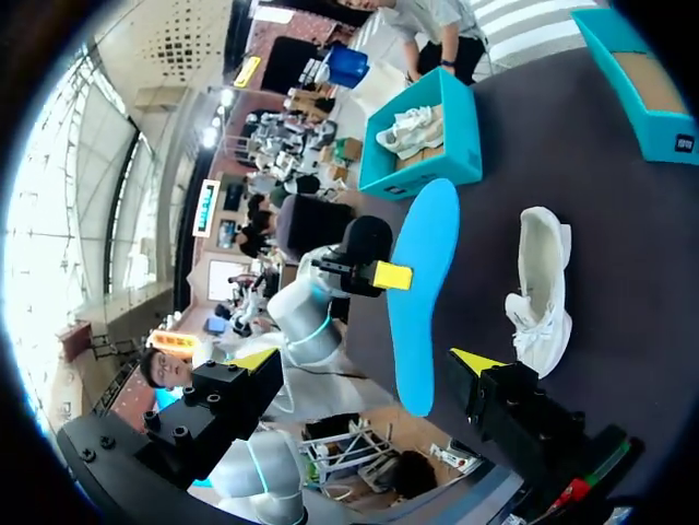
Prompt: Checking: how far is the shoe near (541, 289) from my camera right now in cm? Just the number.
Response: 31

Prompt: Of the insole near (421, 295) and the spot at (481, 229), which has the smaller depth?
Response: insole near (421, 295)

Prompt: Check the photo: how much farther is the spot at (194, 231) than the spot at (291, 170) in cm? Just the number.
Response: 74

